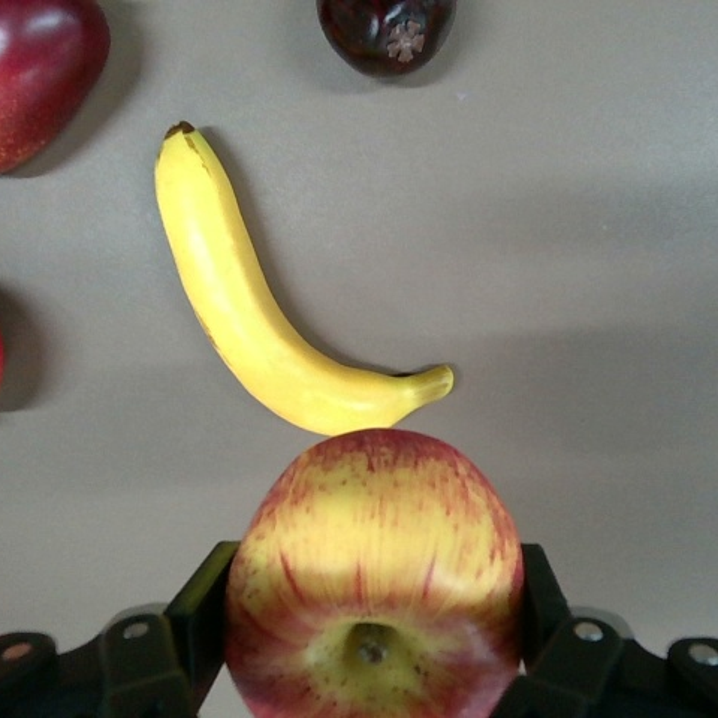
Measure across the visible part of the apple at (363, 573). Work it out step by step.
Real span: about 6.6 cm
Endpoints: (229, 573), (522, 573)
Span in the image = 522 - 229 = 293 px
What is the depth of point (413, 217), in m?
0.31
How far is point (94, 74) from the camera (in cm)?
27.0
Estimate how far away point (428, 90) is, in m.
0.29
